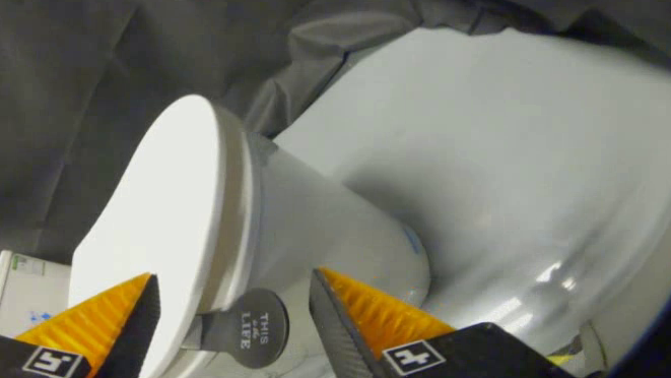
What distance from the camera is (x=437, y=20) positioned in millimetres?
664

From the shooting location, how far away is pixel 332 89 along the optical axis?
3.042 ft

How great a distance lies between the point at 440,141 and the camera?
610 millimetres

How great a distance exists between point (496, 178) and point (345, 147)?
0.396 m

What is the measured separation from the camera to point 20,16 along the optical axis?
1.300 feet

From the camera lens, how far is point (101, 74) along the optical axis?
64.8 centimetres

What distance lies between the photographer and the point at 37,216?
755 mm

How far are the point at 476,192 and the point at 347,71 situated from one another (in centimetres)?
58.9

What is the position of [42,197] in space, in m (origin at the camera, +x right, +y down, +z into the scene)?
(-0.911, 0.073, 0.734)

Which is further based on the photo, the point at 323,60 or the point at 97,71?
the point at 323,60

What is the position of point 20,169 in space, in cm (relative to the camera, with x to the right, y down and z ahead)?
(-91.7, -2.9, 63.6)

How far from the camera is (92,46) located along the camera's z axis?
583mm

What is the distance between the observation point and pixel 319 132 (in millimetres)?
890

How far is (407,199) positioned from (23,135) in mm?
1009

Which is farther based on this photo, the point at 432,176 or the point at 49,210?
the point at 49,210

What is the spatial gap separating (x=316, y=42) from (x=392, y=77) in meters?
0.249

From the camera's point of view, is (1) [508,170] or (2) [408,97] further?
(2) [408,97]
